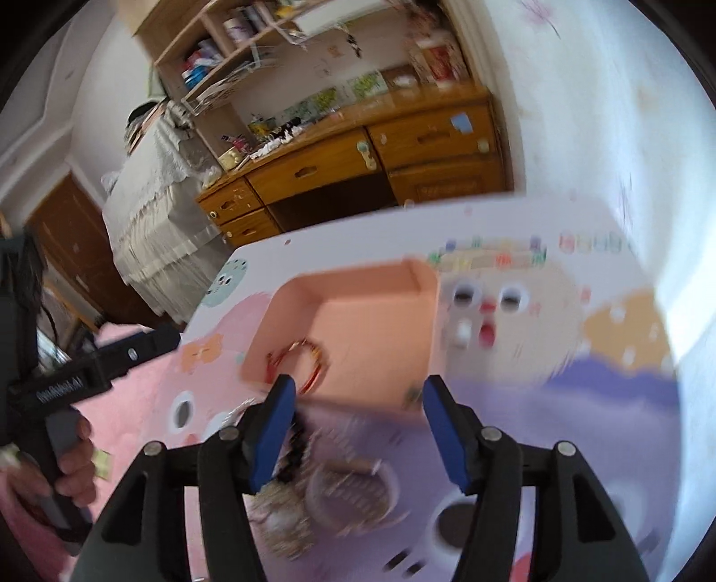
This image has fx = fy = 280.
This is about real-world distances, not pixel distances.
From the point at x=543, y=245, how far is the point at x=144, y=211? 169.9 centimetres
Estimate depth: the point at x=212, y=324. 39.5 centimetres
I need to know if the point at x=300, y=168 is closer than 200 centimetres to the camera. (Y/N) Y
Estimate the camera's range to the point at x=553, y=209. 25.4 centimetres
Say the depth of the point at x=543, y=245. 23.4 centimetres
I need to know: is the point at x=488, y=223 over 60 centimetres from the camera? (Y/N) N
